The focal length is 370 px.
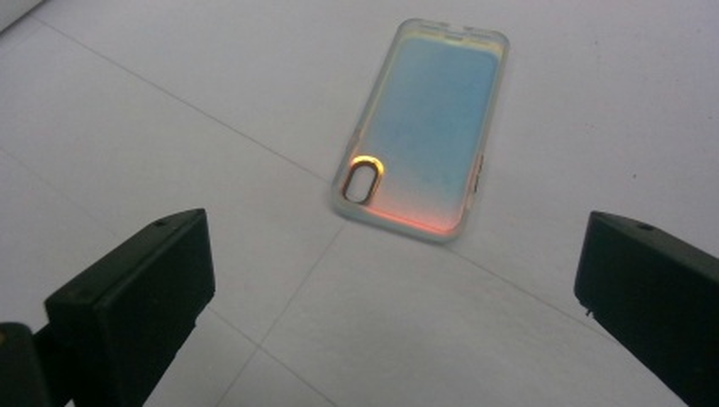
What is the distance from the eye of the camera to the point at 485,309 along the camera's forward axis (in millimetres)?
183

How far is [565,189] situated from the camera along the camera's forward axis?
0.205 m

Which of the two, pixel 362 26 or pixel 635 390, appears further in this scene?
pixel 362 26

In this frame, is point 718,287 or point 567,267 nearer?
point 718,287

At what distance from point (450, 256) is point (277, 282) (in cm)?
9.3

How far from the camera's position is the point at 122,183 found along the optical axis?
22.9cm

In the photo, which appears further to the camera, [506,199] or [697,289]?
[506,199]

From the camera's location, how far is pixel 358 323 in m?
0.185

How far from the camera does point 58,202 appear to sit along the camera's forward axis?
0.227 m

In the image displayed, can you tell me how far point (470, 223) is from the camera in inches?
7.93

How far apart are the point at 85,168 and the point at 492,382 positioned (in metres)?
0.269

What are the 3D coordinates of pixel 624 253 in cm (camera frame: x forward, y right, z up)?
(7.8, 5.6, -1.1)

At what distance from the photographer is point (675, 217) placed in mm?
193

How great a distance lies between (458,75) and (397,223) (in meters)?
0.112

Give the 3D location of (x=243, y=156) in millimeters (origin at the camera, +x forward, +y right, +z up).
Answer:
(230, -72, 29)

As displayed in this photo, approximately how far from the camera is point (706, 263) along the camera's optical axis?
0.066 m

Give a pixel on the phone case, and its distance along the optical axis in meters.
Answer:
[433, 109], 0.234 meters

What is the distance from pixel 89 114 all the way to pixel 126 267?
25.1 centimetres
